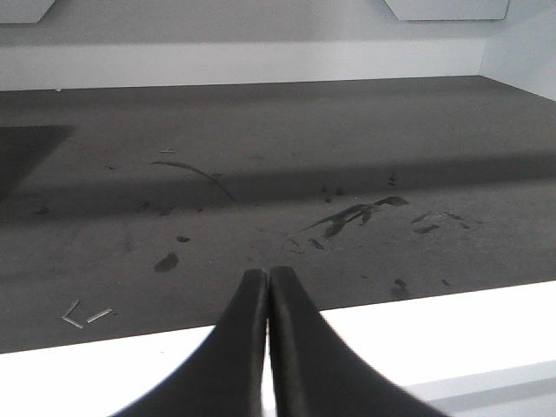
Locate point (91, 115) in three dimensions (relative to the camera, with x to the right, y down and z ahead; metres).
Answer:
(-0.307, -0.129, 0.750)

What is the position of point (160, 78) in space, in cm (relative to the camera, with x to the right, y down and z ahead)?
(-23.2, -23.8, 92.6)

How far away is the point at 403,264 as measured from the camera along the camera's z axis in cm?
37.8

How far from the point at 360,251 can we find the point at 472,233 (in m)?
0.120

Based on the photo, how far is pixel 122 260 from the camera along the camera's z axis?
1.244 ft

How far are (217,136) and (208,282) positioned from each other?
347 mm

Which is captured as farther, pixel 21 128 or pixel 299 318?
pixel 21 128

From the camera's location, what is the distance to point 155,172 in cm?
54.3

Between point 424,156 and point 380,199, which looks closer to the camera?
point 380,199

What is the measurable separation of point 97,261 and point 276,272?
31.0 cm

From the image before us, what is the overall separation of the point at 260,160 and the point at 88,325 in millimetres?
326

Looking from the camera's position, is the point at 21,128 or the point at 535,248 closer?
the point at 535,248

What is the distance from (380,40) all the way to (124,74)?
567 millimetres

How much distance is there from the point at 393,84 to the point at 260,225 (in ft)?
2.189

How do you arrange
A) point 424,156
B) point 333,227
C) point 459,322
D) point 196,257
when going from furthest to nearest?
point 424,156 > point 333,227 > point 196,257 > point 459,322

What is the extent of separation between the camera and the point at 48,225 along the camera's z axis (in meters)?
0.429

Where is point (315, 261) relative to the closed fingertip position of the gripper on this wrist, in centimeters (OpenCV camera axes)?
(4.2, 3.4, 26.0)

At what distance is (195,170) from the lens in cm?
55.0

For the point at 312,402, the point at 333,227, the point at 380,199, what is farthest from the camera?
the point at 380,199

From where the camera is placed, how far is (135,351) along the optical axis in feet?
0.870

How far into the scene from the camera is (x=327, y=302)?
1.095 ft

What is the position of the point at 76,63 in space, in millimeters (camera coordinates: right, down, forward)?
(-390, -256, 882)

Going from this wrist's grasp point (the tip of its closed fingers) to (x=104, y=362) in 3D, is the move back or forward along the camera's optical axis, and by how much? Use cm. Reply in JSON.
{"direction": "forward", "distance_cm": 13.8}

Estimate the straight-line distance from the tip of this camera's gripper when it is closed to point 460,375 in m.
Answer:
0.196

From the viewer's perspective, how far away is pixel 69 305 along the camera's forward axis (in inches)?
12.95

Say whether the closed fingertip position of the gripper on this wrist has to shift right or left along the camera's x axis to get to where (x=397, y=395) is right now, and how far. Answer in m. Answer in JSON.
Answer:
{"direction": "right", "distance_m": 0.018}

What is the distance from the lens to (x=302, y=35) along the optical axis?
0.938m
